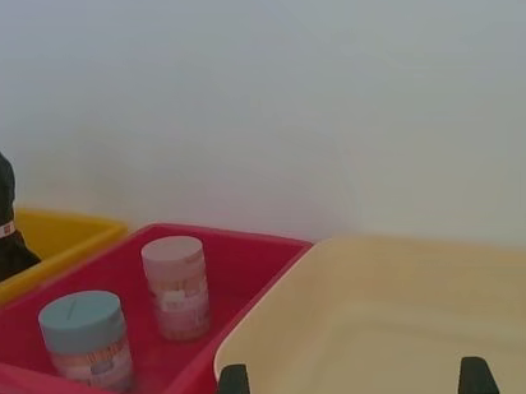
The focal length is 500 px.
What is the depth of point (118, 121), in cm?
48.6
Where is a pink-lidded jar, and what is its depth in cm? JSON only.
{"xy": [174, 265], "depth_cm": 40.2}
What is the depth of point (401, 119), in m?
0.412
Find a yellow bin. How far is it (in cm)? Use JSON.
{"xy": [60, 237], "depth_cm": 53.0}
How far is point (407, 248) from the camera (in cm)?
45.0
